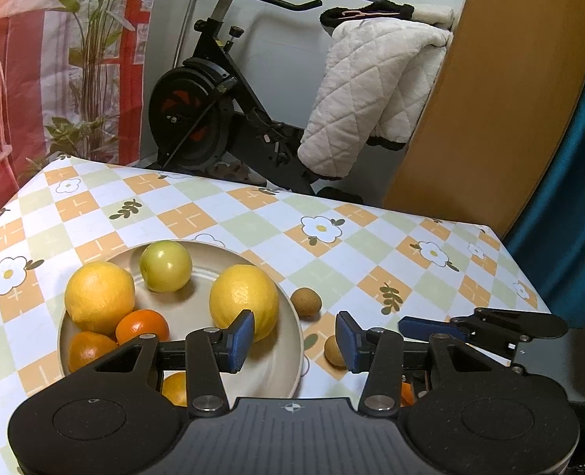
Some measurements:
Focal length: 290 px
- Is point <235, 172> further back in the scene than point <110, 232>?
- Yes.
- quick check: point <60, 355> or point <62, 297> closer to cam?
- Point <60, 355> is nearer the lens.
- Compute the depth of point <479, 38> in camera coordinates. In millimetres, please.
- Depth: 379 mm.
- Can you see whether point <215, 146> or point <220, 62> is farther from the camera?
- I'd go with point <215, 146>.
- Measure point <110, 232> to point <62, 297>, straight line. In millimetres, please.
- I get 100 mm.
